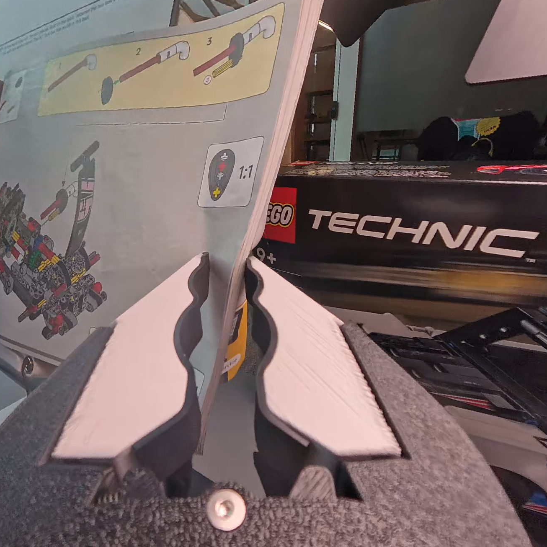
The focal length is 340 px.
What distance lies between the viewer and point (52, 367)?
0.613 feet

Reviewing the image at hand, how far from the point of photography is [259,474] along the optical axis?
30.3cm

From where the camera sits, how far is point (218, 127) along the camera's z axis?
6.16 inches

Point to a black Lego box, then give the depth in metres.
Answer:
(437, 234), 0.196 metres

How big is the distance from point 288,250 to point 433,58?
3608mm

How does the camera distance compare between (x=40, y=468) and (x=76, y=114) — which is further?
(x=76, y=114)

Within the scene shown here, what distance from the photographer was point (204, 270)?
0.125 meters

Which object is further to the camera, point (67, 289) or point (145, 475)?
point (67, 289)

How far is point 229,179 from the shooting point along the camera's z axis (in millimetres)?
150

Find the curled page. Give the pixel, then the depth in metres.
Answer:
(155,158), 0.169 metres

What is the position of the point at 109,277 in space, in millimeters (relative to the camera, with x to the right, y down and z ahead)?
(-90, 3, 172)

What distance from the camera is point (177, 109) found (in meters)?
0.167

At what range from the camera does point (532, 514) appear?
0.222 meters

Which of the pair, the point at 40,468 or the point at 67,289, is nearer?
the point at 40,468

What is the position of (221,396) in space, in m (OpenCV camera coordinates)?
(-0.067, 0.151, 0.396)

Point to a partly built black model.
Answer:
[545, 369]

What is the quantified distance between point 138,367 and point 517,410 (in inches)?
8.47

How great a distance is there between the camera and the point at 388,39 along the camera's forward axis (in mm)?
3229

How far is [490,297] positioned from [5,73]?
15.64 inches

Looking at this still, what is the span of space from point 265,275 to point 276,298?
0.015 metres
